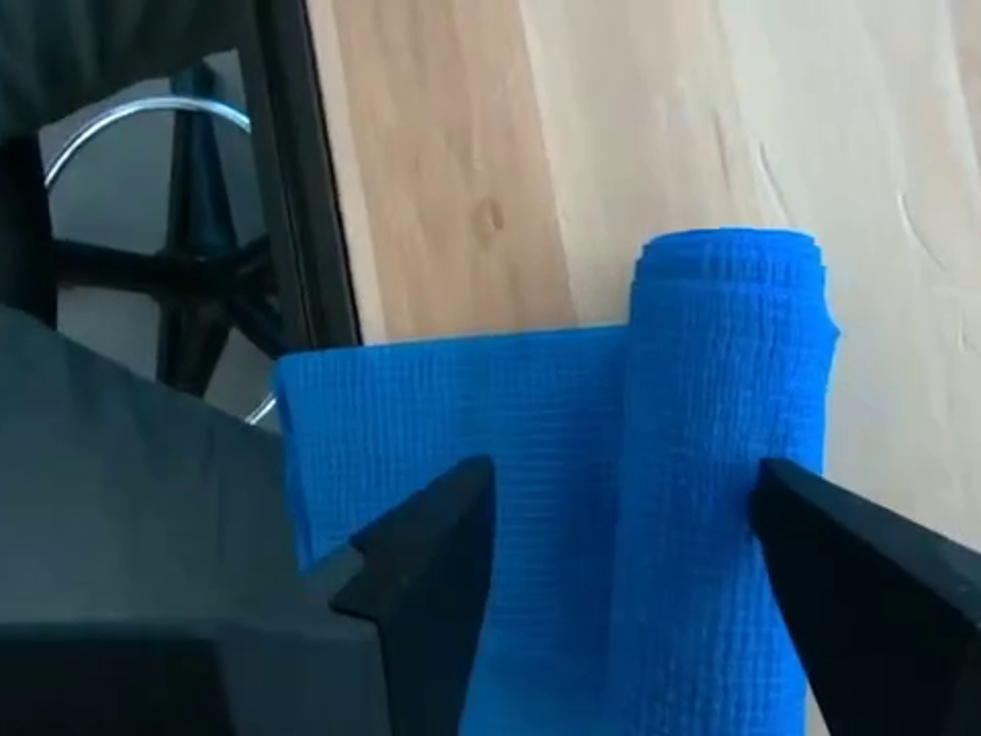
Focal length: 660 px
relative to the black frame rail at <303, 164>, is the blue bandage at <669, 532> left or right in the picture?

Right

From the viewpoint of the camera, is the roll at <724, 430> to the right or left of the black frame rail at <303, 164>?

Right

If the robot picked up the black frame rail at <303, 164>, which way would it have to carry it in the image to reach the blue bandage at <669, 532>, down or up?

Down

